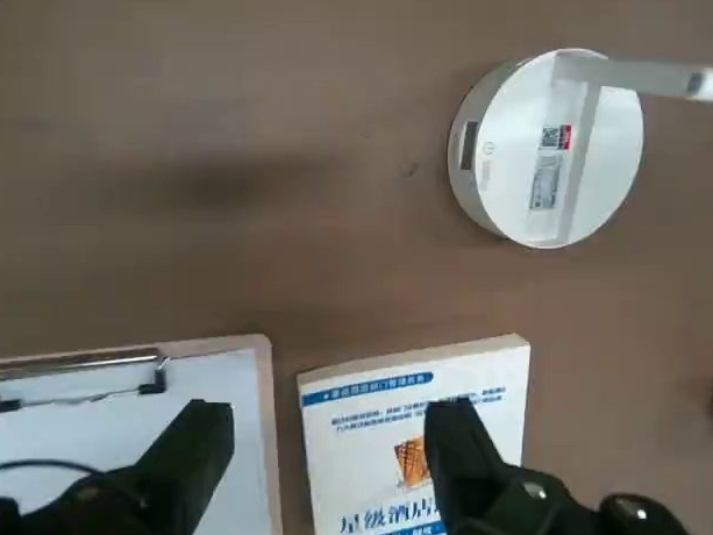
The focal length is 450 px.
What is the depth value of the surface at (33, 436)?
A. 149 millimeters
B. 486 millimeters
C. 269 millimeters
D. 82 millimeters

C

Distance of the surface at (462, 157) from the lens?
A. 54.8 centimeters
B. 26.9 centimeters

B

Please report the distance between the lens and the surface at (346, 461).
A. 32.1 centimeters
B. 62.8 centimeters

A

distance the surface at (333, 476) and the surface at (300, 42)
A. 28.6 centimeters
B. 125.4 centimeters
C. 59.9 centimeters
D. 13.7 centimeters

A

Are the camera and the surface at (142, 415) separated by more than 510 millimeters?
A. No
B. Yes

A

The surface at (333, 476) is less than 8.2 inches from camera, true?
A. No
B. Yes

A

